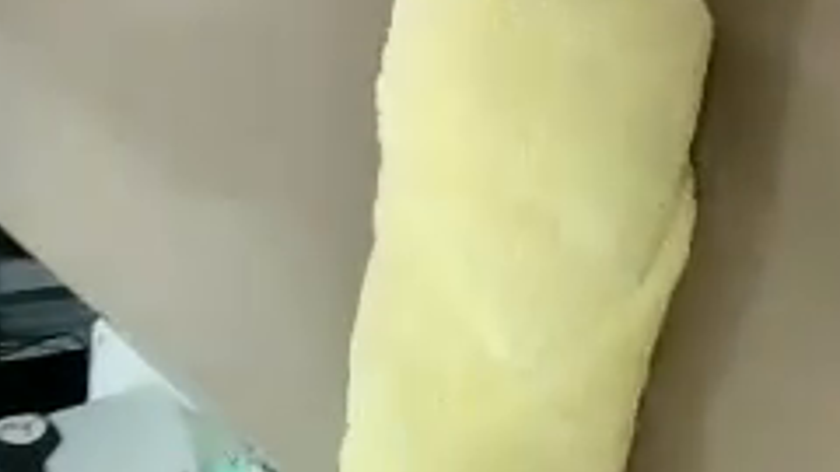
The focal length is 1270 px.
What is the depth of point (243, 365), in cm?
52.9
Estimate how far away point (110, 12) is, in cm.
59.9
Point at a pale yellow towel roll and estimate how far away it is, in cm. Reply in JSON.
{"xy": [547, 57], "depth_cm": 28.8}
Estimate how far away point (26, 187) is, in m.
0.707
